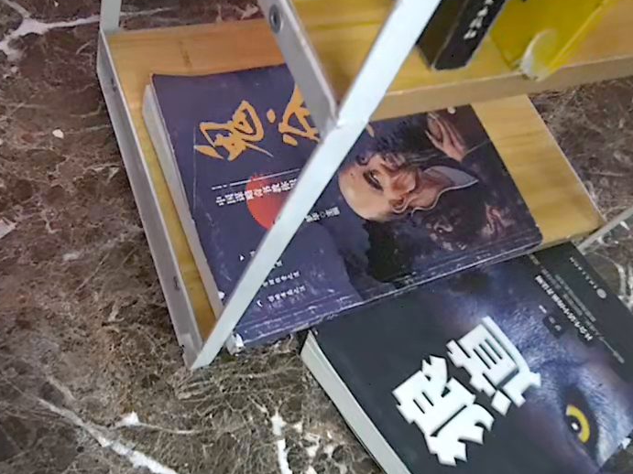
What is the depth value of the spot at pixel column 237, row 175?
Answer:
around 33.7cm
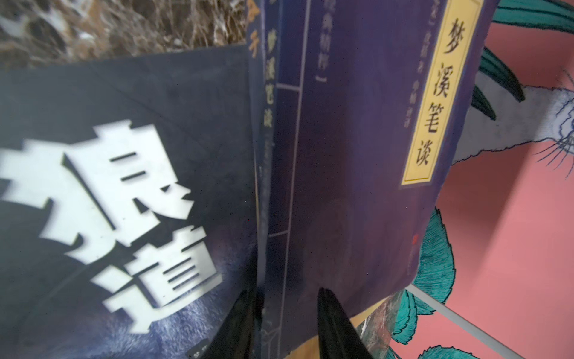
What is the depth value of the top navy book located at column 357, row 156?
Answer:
around 9.0cm
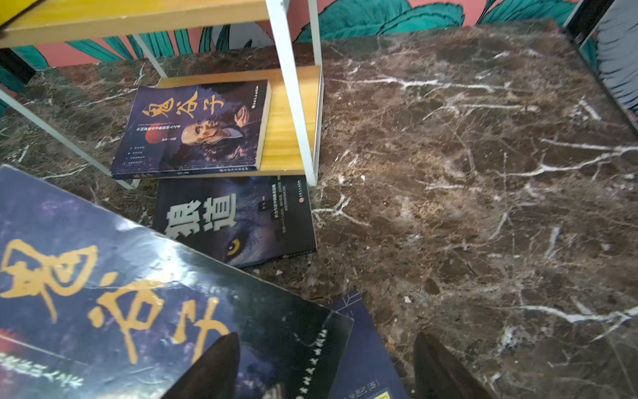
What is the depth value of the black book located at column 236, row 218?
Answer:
around 31.8cm
